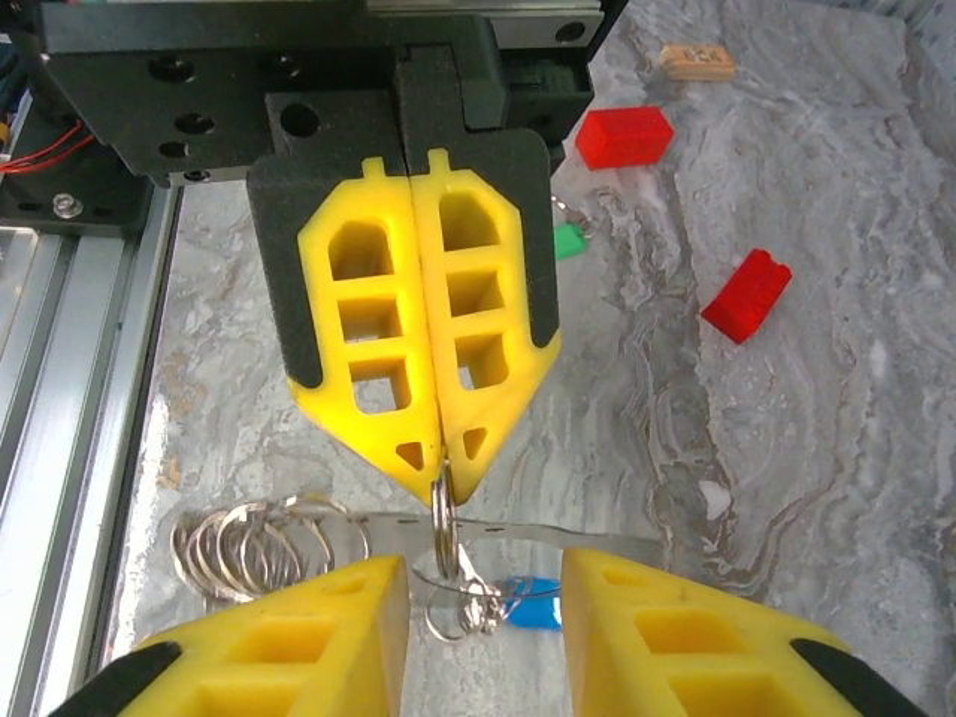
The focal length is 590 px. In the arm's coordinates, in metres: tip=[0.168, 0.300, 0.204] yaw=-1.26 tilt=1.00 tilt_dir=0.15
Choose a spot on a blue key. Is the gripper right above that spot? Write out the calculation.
Blue key: pixel (534, 605)
Where the gripper would land: (382, 659)
Error right in the picture ~ 0.068 m
Error up in the picture ~ 0.021 m
Picture right, in the arm's axes = (cos(yaw), sin(yaw)) = (cos(-1.26), sin(-1.26)) = (0.306, -0.952)
Picture up, in the arm's axes = (-sin(yaw), cos(yaw)) = (0.952, 0.306)
Move = error right * picture right + error up * picture up = 0.068 * (0.306, -0.952) + 0.021 * (0.952, 0.306) = (0.041, -0.058) m
Target = tip + move = (0.168, 0.300) + (0.041, -0.058) = (0.209, 0.242) m
Distance to move = sqrt(0.041**2 + (-0.058)**2) = 0.071 m
Lined up (within 0.02 m)? 0.071 >= 0.02, so no
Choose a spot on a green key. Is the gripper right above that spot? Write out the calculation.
Green key: pixel (569, 239)
Where the gripper would land: (382, 659)
Error right in the picture ~ 0.103 m
Error up in the picture ~ 0.243 m
Picture right, in the arm's axes = (cos(yaw), sin(yaw)) = (cos(-1.26), sin(-1.26)) = (0.306, -0.952)
Picture up, in the arm's axes = (-sin(yaw), cos(yaw)) = (0.952, 0.306)
Move = error right * picture right + error up * picture up = 0.103 * (0.306, -0.952) + 0.243 * (0.952, 0.306) = (0.263, -0.024) m
Target = tip + move = (0.168, 0.300) + (0.263, -0.024) = (0.431, 0.276) m
Distance to move = sqrt(0.263**2 + (-0.024)**2) = 0.264 m
Lined up (within 0.02 m)? 0.264 >= 0.02, so no
